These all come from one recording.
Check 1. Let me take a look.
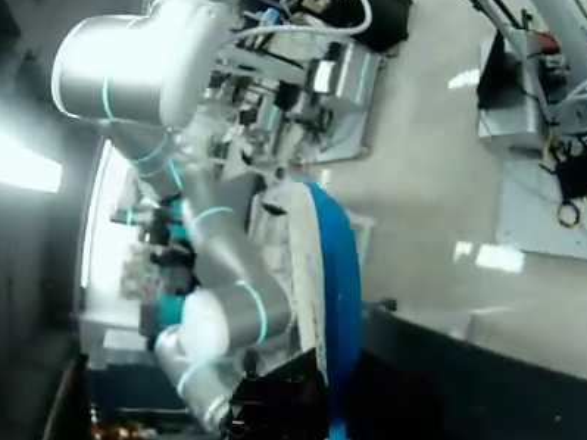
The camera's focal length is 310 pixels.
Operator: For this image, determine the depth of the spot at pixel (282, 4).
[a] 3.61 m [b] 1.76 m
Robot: [b]
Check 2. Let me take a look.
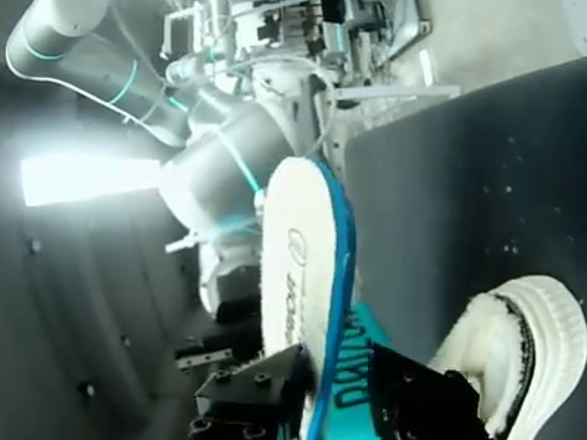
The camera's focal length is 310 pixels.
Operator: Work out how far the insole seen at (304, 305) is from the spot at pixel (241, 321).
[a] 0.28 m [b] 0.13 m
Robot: [b]
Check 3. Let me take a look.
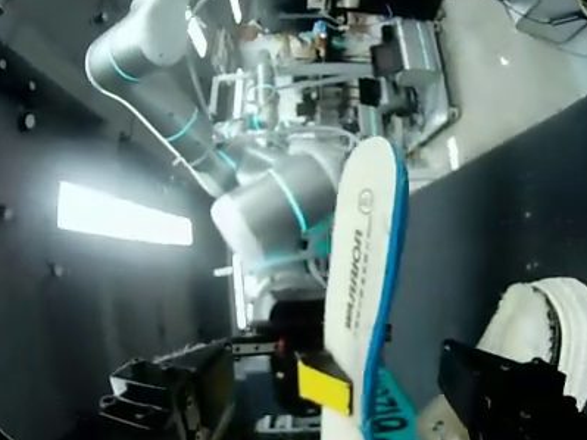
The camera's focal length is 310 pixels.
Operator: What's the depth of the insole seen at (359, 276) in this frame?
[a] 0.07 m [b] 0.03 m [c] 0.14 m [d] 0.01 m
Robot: [c]
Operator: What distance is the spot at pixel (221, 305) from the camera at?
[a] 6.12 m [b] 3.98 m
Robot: [a]
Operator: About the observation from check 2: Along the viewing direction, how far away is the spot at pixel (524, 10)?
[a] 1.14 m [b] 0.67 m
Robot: [b]
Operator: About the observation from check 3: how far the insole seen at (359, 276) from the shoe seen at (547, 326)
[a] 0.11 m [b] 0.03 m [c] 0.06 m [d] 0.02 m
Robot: [a]
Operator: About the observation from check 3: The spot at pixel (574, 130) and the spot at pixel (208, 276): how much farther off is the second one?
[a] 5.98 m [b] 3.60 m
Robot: [a]
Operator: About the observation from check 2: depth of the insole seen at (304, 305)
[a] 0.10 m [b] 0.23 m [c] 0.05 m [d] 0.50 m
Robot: [a]
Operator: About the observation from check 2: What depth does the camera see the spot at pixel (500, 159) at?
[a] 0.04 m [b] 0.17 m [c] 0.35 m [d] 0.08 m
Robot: [b]
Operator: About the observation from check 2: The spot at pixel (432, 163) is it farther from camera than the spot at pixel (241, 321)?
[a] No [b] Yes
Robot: [b]
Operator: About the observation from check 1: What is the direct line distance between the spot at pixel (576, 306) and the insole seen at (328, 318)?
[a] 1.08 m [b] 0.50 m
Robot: [a]
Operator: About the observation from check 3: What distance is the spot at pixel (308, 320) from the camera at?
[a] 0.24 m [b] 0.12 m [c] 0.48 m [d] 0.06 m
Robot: [a]
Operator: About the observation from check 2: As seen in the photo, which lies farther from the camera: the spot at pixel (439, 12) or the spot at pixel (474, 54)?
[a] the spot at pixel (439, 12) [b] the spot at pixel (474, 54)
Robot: [a]
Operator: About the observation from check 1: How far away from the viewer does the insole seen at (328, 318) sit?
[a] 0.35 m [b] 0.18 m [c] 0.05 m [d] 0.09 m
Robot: [d]
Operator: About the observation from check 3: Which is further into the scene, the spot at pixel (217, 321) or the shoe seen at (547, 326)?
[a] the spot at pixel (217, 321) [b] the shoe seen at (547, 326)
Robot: [a]
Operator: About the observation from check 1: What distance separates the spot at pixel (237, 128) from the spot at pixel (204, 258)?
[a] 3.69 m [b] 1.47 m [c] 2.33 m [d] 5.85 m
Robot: [a]
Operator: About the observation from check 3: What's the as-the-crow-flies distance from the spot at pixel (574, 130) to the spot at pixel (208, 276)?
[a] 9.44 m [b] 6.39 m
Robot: [b]
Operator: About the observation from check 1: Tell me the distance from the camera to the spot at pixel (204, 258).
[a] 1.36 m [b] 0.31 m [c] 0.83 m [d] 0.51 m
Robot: [d]
